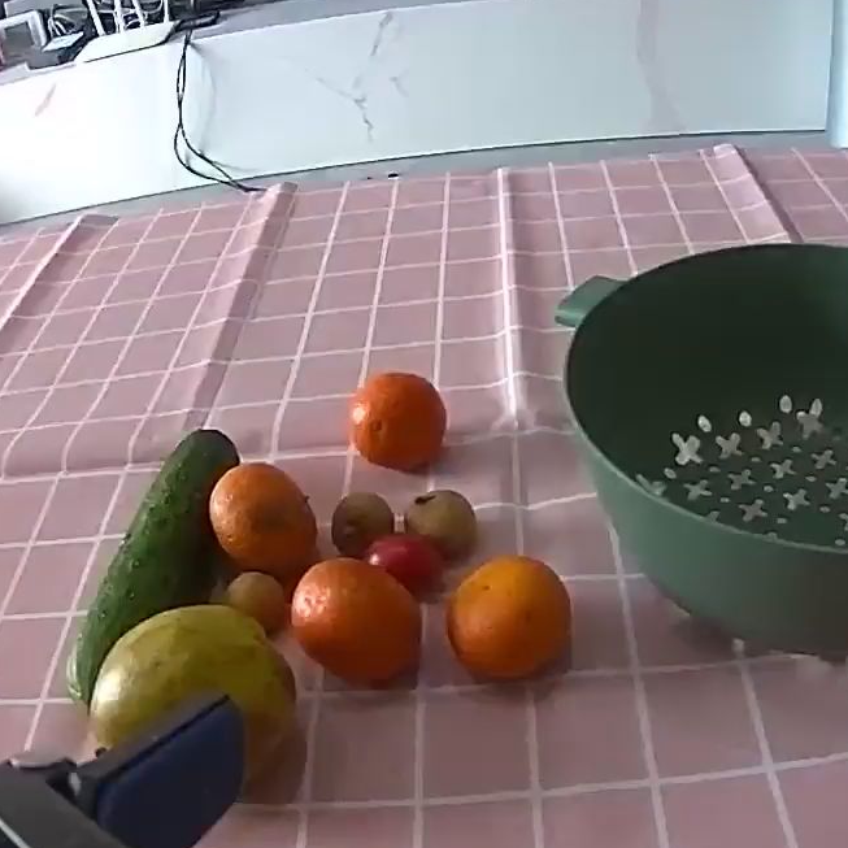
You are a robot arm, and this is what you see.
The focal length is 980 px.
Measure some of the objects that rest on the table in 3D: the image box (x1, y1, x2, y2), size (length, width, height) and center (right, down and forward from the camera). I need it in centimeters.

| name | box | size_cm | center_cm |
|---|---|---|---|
| orange fruit | [447, 555, 571, 680] | [4.0, 3.3, 3.6] | [3.0, 7.2, 32.8] |
| orange fruit | [291, 557, 421, 684] | [4.2, 3.1, 3.9] | [-2.3, 7.3, 33.7] |

